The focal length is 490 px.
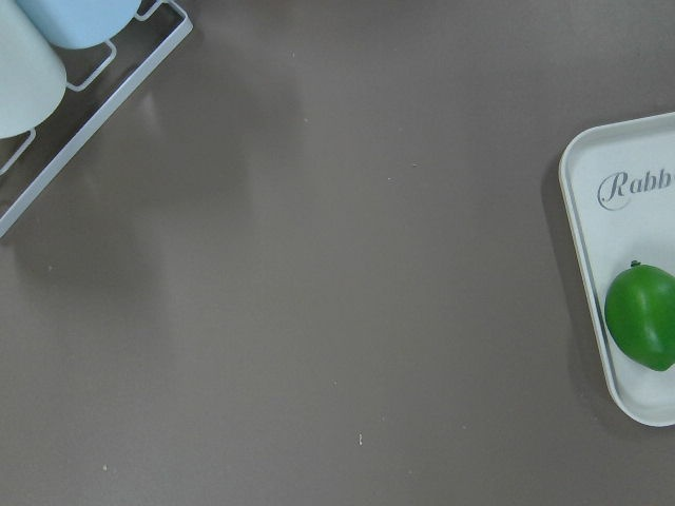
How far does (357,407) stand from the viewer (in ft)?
1.196

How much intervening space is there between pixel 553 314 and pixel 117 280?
0.331m

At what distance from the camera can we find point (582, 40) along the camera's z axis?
0.385 meters

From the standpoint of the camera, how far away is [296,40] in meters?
0.388

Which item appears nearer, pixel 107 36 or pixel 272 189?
pixel 107 36

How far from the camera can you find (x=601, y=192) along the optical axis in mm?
372

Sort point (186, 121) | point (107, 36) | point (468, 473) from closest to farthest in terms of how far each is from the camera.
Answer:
point (107, 36) → point (468, 473) → point (186, 121)

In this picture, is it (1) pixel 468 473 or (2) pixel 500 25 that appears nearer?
(1) pixel 468 473

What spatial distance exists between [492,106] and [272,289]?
8.69 inches

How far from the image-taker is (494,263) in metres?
0.372

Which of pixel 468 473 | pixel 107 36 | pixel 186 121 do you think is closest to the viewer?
pixel 107 36

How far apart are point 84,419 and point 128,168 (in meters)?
0.193

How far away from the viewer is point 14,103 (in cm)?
28.5

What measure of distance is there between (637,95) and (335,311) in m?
0.288

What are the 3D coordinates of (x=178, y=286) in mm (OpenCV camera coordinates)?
(-121, 23, 374)

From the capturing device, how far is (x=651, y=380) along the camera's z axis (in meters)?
0.362

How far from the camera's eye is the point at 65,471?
36.4 cm

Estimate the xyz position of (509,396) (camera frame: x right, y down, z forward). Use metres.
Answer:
(0.127, 0.105, 0.364)

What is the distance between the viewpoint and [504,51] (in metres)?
0.385

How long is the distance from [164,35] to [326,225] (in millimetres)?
198

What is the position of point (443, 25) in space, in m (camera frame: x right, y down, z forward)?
(0.083, -0.182, 0.387)

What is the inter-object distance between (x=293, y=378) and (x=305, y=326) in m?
0.040
